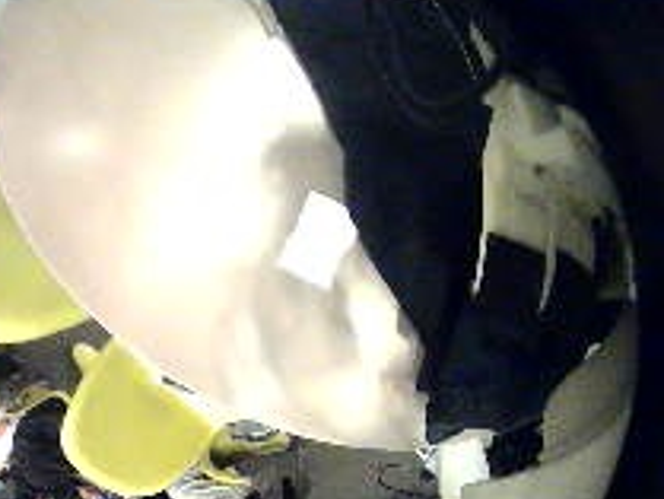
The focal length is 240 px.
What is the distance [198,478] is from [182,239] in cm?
139.3

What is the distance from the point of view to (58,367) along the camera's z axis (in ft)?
3.030

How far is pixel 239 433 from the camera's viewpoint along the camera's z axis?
1.041m

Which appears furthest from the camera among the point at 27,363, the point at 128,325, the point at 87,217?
the point at 27,363

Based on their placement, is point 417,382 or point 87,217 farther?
point 417,382

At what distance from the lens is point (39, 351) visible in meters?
0.851

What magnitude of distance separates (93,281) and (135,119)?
15.0 cm

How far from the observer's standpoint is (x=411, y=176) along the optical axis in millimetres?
152

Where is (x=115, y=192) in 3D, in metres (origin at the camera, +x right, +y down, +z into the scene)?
(-0.148, -0.056, 0.131)

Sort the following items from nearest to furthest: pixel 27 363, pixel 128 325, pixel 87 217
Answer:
pixel 87 217, pixel 128 325, pixel 27 363

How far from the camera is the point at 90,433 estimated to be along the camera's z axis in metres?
0.244

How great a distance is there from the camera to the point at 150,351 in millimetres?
170

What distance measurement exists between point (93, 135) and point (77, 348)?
6.292 ft

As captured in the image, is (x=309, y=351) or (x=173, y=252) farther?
(x=309, y=351)

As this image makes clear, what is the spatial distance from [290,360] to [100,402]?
2.000 ft

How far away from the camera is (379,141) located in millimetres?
142

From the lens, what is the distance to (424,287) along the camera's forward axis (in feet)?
0.551

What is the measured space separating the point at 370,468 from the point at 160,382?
182.2 centimetres

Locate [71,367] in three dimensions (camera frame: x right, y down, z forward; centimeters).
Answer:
(-204.3, 85.4, 94.9)

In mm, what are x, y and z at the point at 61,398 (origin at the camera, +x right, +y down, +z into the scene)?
(-1372, 734, 508)

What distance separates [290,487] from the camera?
0.971 m

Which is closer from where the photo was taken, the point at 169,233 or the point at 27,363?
the point at 169,233

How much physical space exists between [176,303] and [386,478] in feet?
7.860
